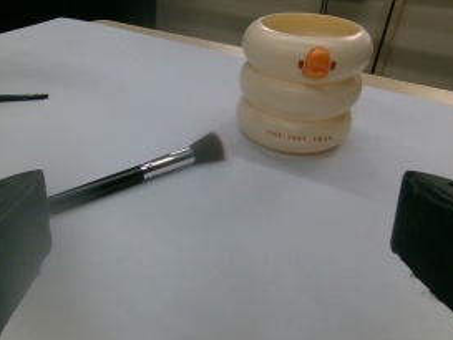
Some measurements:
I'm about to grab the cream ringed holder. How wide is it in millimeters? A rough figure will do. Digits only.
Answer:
98
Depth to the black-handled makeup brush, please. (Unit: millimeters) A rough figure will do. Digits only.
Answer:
273
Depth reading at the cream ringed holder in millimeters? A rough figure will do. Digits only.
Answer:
268
